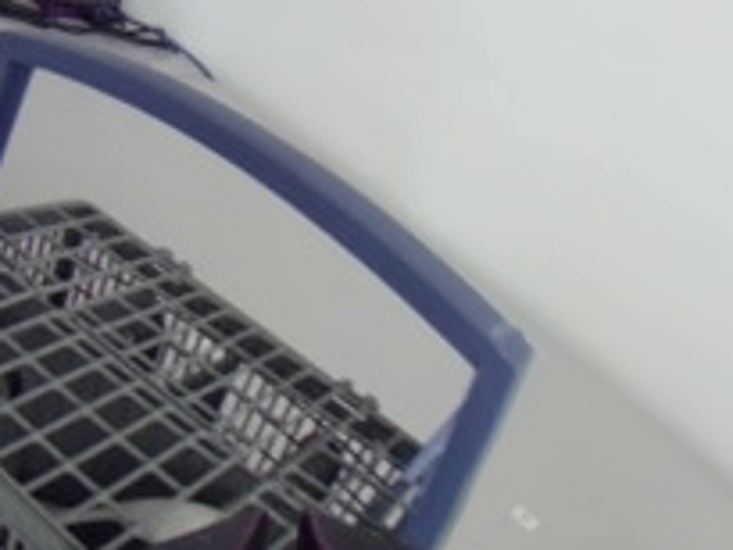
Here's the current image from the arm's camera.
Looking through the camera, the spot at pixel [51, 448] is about 22.2 centimeters away.
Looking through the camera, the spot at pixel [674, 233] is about 71.1 centimeters away.
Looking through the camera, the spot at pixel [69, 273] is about 31.4 centimeters away.
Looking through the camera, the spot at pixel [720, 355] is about 69.3 centimeters away.
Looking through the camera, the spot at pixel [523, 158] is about 79.7 centimeters away.
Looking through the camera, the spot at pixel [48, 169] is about 63.5 centimeters away.
